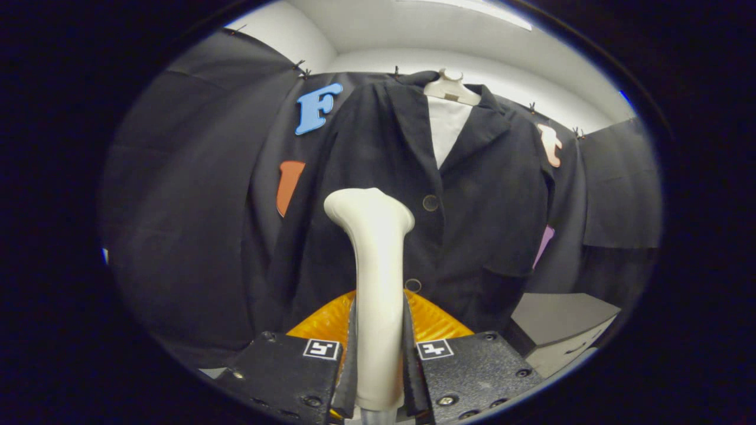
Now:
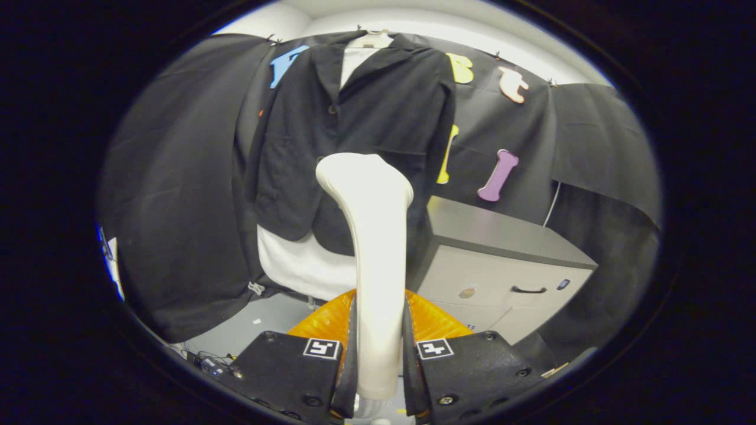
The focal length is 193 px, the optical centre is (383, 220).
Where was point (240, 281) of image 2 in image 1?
[242, 338]
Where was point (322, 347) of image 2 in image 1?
on the gripper
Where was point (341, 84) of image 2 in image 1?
[437, 156]
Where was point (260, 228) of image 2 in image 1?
hidden
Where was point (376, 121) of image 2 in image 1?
[490, 226]
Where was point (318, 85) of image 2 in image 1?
[402, 151]
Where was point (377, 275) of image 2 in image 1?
moved
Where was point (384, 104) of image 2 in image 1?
[497, 200]
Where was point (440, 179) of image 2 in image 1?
hidden
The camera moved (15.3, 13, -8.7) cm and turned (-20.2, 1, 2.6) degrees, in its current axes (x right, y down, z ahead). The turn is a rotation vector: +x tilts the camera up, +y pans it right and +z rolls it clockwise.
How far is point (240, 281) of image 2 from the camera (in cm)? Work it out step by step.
Same point in image 1: (242, 338)
Lens distortion: too large to triangulate
Estimated depth ≈ 105.6 cm
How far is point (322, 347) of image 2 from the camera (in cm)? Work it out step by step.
Same point in image 1: it moves with the camera, so can't triangulate
Estimated depth ≈ 6.2 cm
